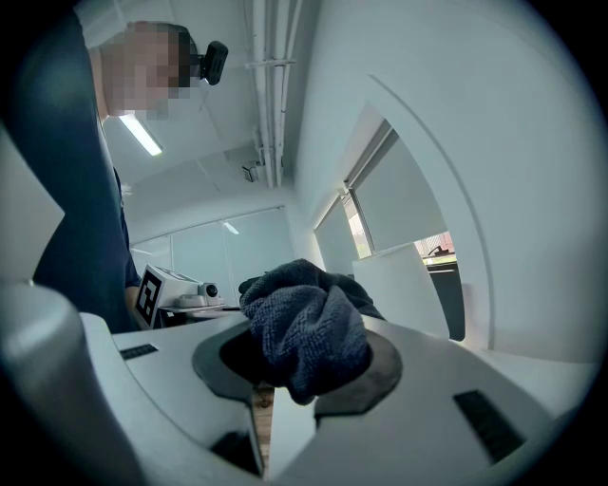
the point at (256, 196)–the cloth near (306, 335) distance (m) ... 2.826
distance from camera to the cloth near (306, 335) (m) ... 0.060
larger camera distance the point at (256, 196) or the point at (288, 349) ... point at (256, 196)
spatial distance the point at (381, 129) to the point at (379, 303) (m) ... 0.915
more distant: the point at (188, 235) or the point at (379, 303) ... point at (188, 235)
Distance (the point at (369, 245), the point at (188, 235)) (m) ... 2.969
est. distance the point at (202, 231) to the point at (288, 349) (m) ... 2.970
